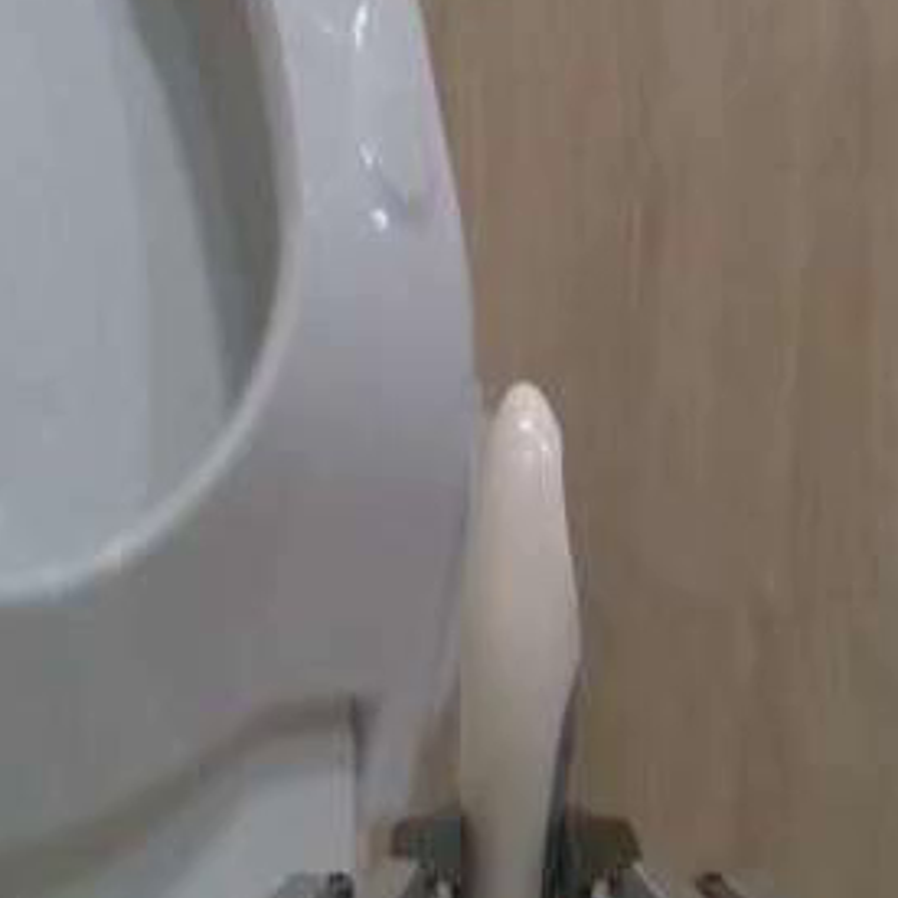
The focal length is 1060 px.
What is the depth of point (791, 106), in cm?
68.7
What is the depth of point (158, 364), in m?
0.397
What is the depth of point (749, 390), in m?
0.702
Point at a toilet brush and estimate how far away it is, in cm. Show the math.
Pixel: (524, 602)
Endpoints: (458, 673), (579, 680)
Size in pixels = √((579 - 458)² + (680 - 673)²) = 121 px
Real size ≈ 2.1 cm
Depth = focal length × real size / size in pixels = 1060 × 2.1 / 121 = 18.4 cm
